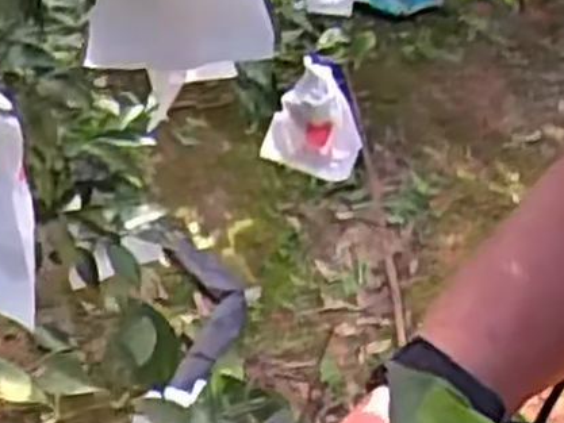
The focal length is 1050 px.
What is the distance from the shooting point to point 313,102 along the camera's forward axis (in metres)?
1.36

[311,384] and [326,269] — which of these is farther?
[326,269]

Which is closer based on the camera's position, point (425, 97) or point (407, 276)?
point (407, 276)

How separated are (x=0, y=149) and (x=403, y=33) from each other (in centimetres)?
167.7

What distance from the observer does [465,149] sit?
2012 millimetres

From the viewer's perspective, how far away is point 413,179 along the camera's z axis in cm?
196.5

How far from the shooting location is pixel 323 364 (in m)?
1.65

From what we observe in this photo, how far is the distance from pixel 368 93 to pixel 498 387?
66.13 inches

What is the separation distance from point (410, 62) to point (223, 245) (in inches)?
26.32

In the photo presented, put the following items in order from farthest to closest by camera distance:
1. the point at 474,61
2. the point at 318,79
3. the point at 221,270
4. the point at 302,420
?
1. the point at 474,61
2. the point at 221,270
3. the point at 302,420
4. the point at 318,79

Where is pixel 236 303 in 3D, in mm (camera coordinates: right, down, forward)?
(-74, 149, 1696)

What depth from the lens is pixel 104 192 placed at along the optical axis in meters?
1.43

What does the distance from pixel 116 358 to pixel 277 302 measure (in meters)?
1.15

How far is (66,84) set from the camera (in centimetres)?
114.6

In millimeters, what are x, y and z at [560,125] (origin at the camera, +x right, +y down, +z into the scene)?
(530, -165, 2023)

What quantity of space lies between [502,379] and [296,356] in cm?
122.7

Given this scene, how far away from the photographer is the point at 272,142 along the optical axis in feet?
4.64

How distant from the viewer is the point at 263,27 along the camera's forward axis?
2.149 feet

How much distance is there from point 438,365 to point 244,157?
1536 mm

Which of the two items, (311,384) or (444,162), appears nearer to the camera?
(311,384)

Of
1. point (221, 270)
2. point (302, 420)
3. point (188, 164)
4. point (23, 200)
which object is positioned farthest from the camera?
point (188, 164)

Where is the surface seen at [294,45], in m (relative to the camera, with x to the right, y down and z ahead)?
(0.015, -0.212, 1.349)

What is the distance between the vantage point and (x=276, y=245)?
1.85 metres
